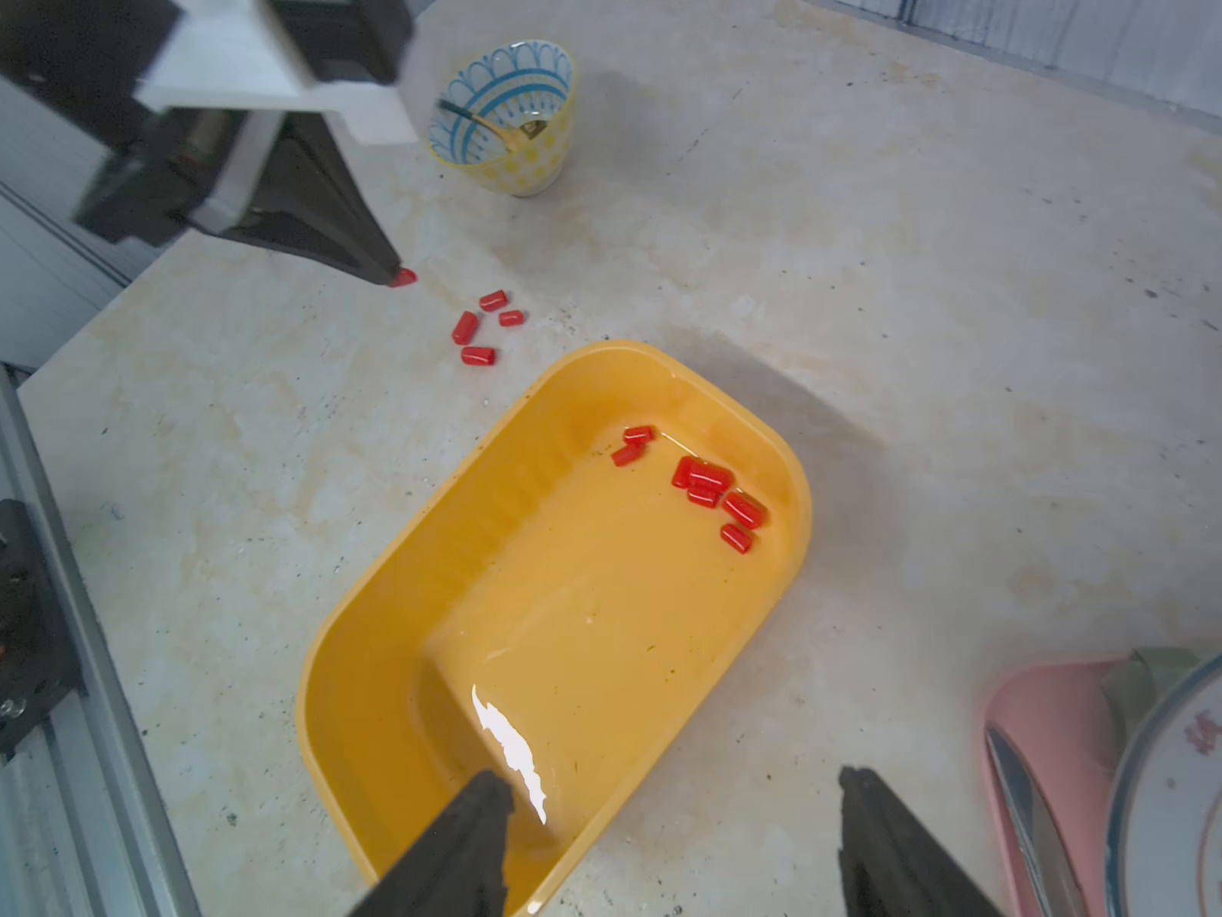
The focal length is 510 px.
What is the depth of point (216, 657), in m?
0.34
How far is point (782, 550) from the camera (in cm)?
27.8
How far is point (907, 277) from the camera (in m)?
0.32
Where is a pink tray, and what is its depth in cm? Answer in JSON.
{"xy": [1050, 711], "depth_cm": 22.5}
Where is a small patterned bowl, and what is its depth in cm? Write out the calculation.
Pixel: (515, 87)
Edges: (478, 182), (544, 41)
Size in the image = sqrt((544 - 478)**2 + (182 - 41)**2) = 156 px
Physical size ~ 12.1 cm
Depth = focal length * physical size / size in the image = 510 * 12.1 / 156 = 39.6 cm
